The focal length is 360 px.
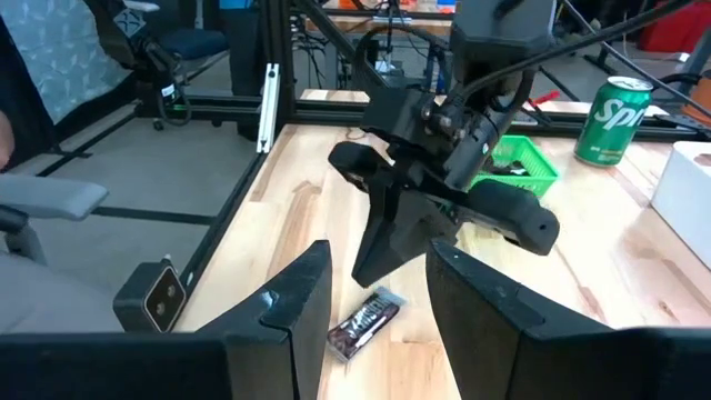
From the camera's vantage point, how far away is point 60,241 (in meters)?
1.531

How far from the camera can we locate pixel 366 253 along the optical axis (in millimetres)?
269

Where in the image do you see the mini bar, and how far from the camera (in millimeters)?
[366, 323], 313 millimeters

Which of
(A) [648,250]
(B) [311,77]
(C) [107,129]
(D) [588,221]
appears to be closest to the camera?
(A) [648,250]

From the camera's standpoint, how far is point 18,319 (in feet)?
1.761

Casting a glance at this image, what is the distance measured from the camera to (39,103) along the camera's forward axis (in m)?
2.058

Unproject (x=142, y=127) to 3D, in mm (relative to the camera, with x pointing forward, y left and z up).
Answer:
(2490, 1453, 481)

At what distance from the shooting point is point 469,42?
221 millimetres

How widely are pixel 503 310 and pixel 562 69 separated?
4.434m

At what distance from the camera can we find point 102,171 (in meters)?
2.002

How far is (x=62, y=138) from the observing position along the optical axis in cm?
224.7

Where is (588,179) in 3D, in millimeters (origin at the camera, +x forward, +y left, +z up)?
(518, -340, 25)

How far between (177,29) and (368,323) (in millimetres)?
2872

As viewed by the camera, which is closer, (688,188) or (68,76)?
(688,188)

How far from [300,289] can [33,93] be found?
270.6 cm

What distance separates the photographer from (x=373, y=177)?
28.5cm

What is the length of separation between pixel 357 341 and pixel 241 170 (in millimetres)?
1869

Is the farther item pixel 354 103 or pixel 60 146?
pixel 60 146
